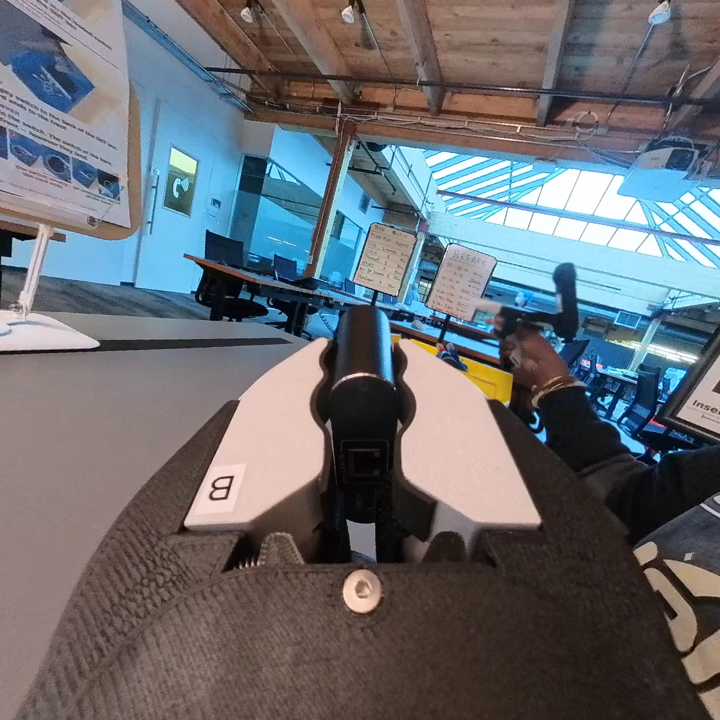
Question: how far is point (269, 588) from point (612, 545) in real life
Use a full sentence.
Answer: As the crow flies, point (612, 545) to point (269, 588) is 6.0 centimeters.

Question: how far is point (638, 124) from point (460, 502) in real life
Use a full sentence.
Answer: As the crow flies, point (460, 502) to point (638, 124) is 500.3 centimeters.

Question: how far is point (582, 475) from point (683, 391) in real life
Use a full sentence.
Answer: As the crow flies, point (683, 391) to point (582, 475) is 39.0 centimeters.

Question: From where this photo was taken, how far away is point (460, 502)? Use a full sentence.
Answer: Along the camera's viewing axis, point (460, 502) is 6.5 centimeters out.

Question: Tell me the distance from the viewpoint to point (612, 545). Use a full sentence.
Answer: Point (612, 545) lies at roughly 5.7 centimeters from the camera.

